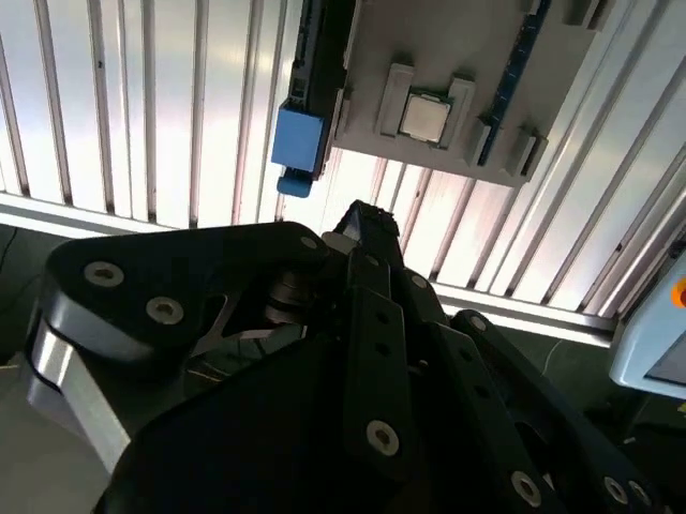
Can you tell if the spot at pixel (151, 240) is closer to the camera than the spot at pixel (668, 281)?
=> Yes.
Can you tell if the spot at pixel (646, 332) is closer to the camera than the spot at pixel (381, 426)?
=> No.
Can you tell if the spot at pixel (31, 358) is closer to the camera than the spot at pixel (577, 302)?
=> Yes.
Could you estimate how far the spot at pixel (417, 210) is from the camera?
=> 0.390 meters.
